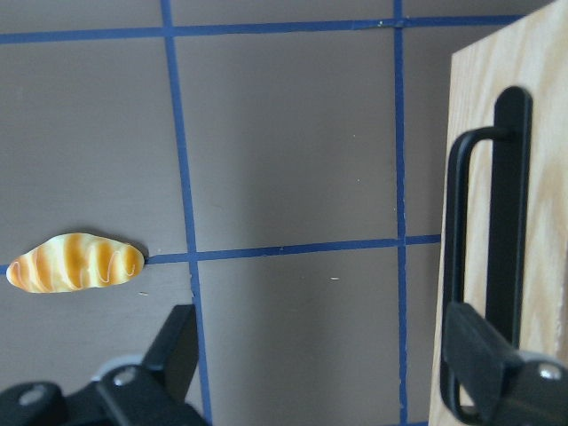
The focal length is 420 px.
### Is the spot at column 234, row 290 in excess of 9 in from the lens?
yes

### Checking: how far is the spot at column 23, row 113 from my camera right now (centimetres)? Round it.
~43 cm

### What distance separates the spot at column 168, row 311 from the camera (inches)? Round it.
~19 in

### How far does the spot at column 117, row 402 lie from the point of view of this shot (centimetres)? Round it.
~9 cm

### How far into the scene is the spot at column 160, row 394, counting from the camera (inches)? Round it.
~4 in

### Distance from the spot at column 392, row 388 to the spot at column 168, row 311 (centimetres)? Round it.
~29 cm

